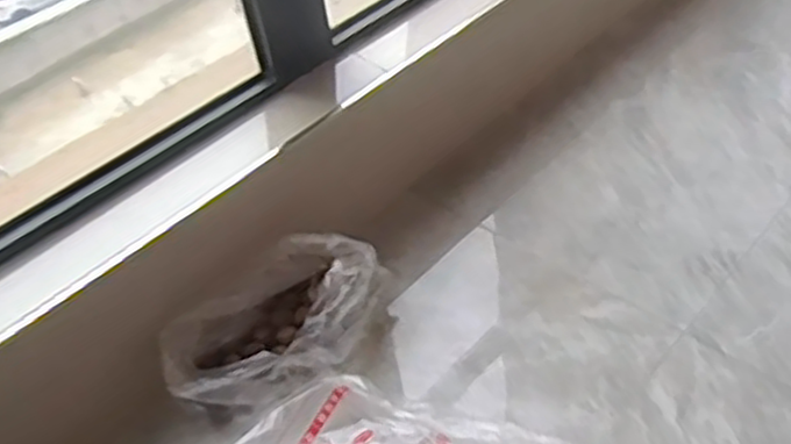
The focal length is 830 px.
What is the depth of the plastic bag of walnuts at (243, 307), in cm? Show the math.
Edges: (173, 395), (373, 246)
Physical size ≈ 37.2 cm
Apparent size = √((373 − 173)² + (395 − 246)²) = 249 px
Depth = focal length × physical size / apparent size = 830 × 37.2 / 249 = 124.0 cm
